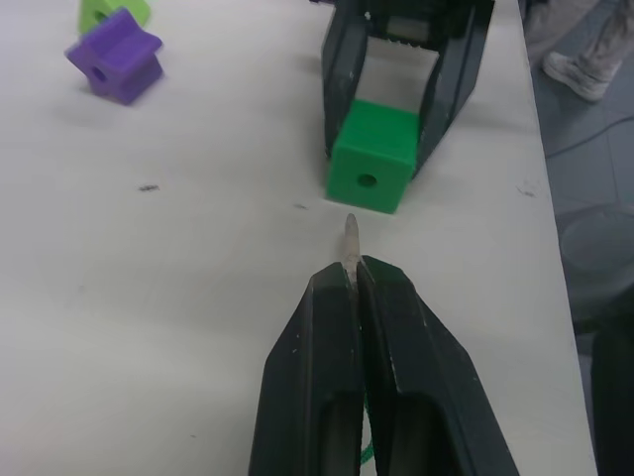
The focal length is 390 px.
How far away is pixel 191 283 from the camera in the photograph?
133 mm

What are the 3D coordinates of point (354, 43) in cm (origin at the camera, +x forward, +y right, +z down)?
(14.8, 1.4, -7.3)

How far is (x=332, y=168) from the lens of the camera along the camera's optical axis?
0.143m

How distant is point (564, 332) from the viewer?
130 millimetres

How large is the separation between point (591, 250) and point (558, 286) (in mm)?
195

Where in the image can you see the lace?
(350, 239)

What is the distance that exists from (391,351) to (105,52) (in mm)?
178

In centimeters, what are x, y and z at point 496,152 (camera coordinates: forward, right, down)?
(17.7, 8.2, -3.8)

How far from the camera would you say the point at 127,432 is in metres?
0.107

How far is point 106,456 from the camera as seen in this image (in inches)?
4.09

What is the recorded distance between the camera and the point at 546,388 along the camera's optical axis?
119 millimetres

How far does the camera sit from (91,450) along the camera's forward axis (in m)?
0.104

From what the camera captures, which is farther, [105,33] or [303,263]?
[105,33]

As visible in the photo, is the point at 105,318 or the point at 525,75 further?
the point at 525,75

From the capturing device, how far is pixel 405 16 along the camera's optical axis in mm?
163

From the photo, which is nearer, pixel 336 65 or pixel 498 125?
pixel 336 65

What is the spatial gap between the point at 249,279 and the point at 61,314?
0.061 m

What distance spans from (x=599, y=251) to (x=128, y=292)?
0.319m
